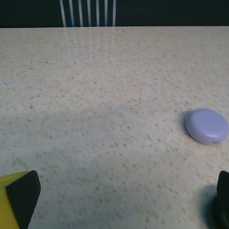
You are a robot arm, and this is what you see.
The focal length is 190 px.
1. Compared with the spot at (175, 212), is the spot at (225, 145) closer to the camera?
No.
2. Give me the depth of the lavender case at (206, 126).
8.2 inches.
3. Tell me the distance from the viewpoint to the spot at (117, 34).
15.9 inches.
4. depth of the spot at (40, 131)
8.6 inches.
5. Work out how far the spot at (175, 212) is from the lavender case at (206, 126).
4.0 inches.
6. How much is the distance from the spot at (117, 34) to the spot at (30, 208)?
15.1 inches.
